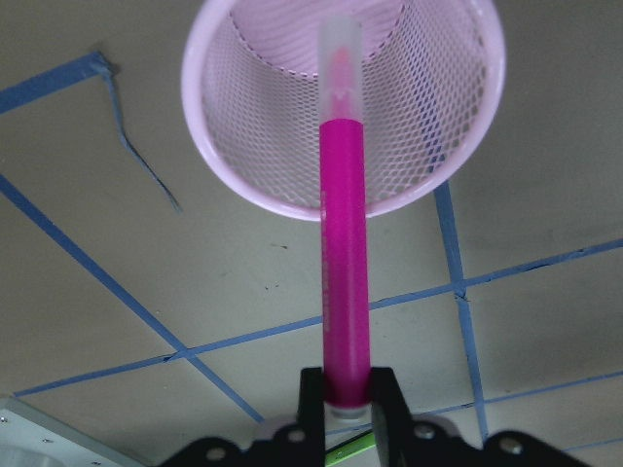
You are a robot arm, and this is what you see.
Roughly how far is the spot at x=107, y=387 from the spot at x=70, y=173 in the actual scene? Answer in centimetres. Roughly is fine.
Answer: 26 cm
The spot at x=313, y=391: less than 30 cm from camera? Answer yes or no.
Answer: yes
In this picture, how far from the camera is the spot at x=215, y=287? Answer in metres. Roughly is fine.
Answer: 0.34 m
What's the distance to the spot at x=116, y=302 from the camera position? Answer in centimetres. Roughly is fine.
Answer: 34 cm
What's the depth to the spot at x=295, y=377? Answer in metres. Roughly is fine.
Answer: 0.45 m
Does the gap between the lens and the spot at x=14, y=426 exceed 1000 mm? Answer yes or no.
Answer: no
